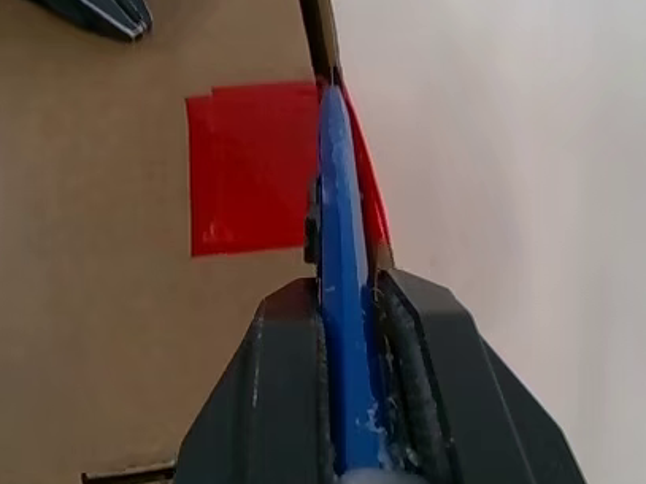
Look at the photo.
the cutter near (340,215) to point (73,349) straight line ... 7.4 cm.
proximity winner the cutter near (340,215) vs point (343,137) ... The cutter near (340,215).
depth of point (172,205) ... 15.0 cm.
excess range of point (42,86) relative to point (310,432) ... 10.2 cm.
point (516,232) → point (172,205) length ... 12.2 cm.
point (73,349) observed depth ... 13.3 cm.
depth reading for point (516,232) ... 21.5 cm.
